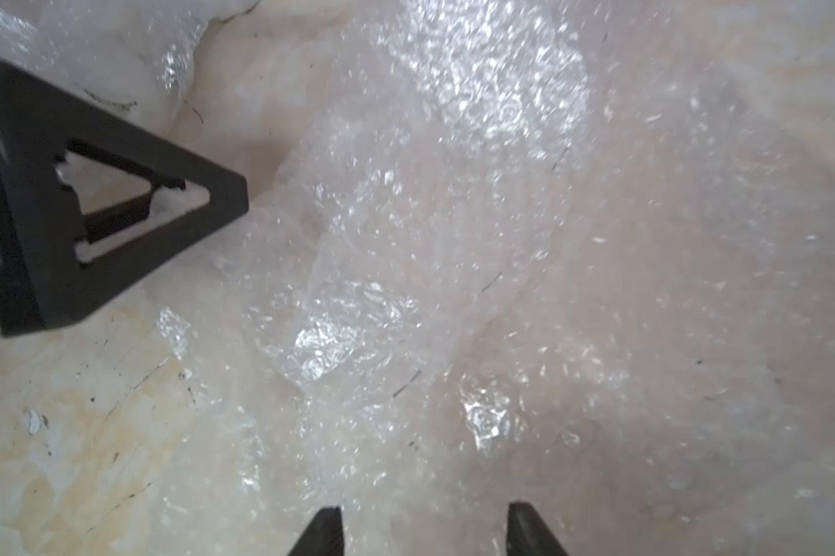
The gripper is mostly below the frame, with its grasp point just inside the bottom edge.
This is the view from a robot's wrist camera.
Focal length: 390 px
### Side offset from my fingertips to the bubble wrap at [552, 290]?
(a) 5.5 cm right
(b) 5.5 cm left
(a)

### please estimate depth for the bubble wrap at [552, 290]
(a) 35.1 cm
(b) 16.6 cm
(b)

